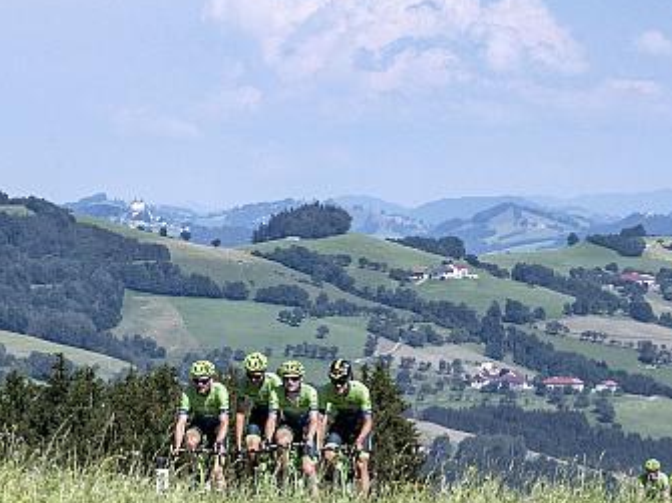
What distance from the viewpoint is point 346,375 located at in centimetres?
1936

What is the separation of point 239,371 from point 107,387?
1492 cm

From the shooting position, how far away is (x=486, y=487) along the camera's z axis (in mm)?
13302

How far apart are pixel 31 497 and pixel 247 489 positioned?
3677 millimetres

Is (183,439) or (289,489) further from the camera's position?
(183,439)

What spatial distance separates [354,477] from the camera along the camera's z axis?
18717 millimetres

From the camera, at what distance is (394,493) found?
13.9 m

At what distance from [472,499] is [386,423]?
80.4ft

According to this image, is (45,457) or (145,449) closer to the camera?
(45,457)

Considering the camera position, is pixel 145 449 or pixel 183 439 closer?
pixel 183 439

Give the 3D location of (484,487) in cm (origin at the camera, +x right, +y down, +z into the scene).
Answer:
(104, 166, 1332)

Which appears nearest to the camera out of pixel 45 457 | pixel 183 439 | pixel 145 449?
pixel 45 457

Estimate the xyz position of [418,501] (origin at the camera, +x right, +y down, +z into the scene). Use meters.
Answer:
(0.53, 1.62, 12.31)

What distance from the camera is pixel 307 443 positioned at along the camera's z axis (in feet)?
60.9

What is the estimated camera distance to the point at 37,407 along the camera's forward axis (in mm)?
37769

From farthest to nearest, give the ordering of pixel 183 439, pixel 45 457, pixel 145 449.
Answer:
pixel 145 449, pixel 183 439, pixel 45 457

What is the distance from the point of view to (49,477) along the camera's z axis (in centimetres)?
1170

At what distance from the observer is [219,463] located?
16.1m

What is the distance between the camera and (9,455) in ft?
45.3

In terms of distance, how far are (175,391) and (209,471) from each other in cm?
2092

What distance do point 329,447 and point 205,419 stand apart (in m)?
1.58

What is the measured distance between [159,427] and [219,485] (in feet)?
70.3

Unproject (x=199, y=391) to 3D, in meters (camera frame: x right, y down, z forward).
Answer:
(-1.40, 1.44, 19.50)
